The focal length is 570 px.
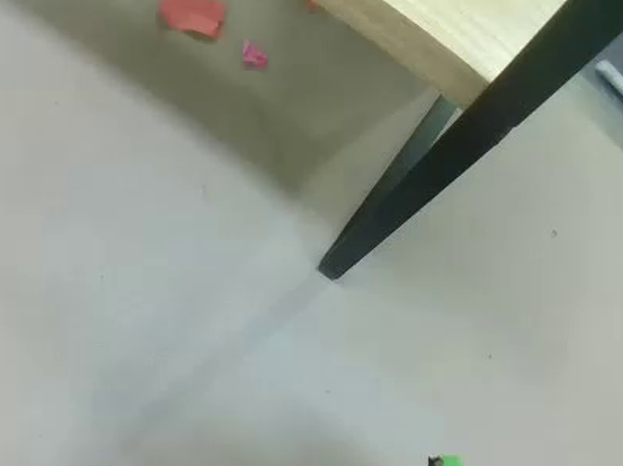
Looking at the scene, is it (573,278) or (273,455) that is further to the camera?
(573,278)

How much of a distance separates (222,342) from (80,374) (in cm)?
6.5

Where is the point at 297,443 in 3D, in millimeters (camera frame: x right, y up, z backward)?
(-5, -90, -236)

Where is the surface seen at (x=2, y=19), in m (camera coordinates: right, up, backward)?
(-0.168, 0.127, -0.277)

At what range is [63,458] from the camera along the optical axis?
0.721 feet

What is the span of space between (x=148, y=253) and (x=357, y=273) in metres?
0.10

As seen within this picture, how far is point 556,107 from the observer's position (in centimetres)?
30.6

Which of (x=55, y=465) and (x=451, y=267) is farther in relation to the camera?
(x=451, y=267)

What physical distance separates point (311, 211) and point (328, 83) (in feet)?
0.23

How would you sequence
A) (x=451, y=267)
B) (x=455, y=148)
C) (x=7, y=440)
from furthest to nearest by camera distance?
(x=451, y=267) → (x=7, y=440) → (x=455, y=148)

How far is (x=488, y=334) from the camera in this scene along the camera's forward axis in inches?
10.29

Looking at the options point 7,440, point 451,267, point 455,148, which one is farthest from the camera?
point 451,267

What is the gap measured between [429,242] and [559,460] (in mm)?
125

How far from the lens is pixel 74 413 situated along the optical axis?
0.23 meters

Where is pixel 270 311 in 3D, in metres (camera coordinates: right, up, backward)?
(-0.018, -0.034, -0.250)

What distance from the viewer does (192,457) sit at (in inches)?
8.98

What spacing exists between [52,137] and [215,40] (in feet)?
0.32

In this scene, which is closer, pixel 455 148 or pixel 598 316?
pixel 455 148

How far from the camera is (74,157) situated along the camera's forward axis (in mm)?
259

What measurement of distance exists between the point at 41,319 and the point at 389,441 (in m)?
0.17

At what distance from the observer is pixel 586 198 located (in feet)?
0.95

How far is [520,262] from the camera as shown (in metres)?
0.27

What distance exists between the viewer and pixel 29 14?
0.28 metres
